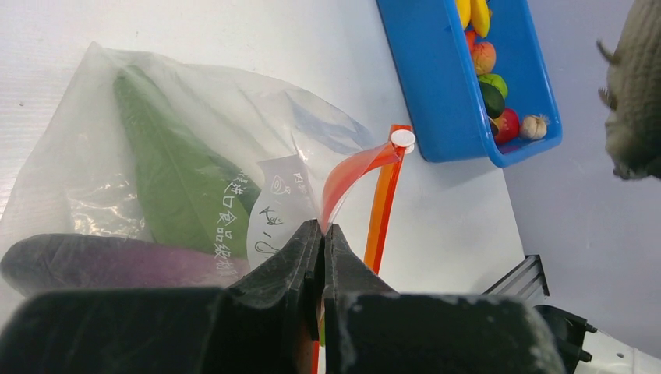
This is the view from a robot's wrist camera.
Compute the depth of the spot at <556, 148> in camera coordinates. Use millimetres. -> 691
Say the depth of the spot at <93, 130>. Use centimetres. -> 27.0
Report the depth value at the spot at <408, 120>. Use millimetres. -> 535
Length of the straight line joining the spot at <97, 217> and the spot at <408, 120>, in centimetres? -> 42.8
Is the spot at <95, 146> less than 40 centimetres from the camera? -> Yep
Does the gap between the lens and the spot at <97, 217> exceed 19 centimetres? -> Yep
